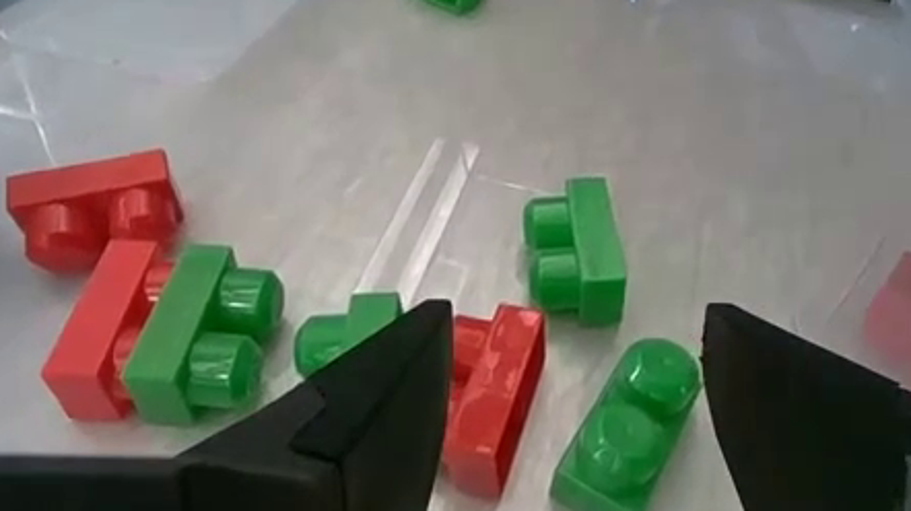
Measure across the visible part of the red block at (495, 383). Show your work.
Real span ≈ 6.9 cm
Edge pixels: (485, 497), (502, 306)
Span in the image = √((502 - 485)² + (497 - 306)²) = 192 px
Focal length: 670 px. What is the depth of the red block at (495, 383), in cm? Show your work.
Distance from the camera = focal length · real span / span in the image = 670 · 6.9 / 192 = 24.1 cm
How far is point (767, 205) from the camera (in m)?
0.364
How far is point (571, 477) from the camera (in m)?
0.226
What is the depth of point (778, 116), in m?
0.426
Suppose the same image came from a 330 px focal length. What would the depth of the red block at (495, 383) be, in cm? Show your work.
Distance from the camera = focal length · real span / span in the image = 330 · 6.9 / 192 = 11.9 cm
